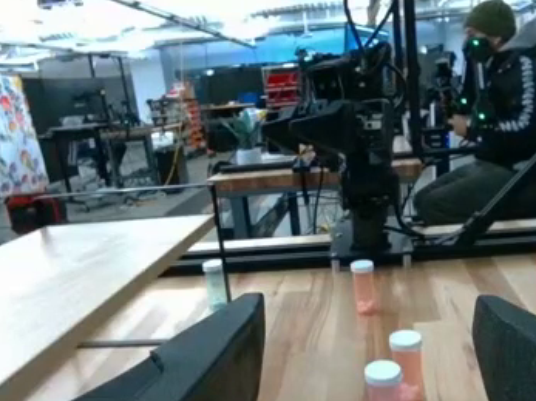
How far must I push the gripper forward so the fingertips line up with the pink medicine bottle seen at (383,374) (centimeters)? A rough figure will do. around 21 centimeters
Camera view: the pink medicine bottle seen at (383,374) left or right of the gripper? right
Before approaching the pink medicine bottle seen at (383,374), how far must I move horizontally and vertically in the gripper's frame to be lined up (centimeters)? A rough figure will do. right 3 centimeters and down 16 centimeters
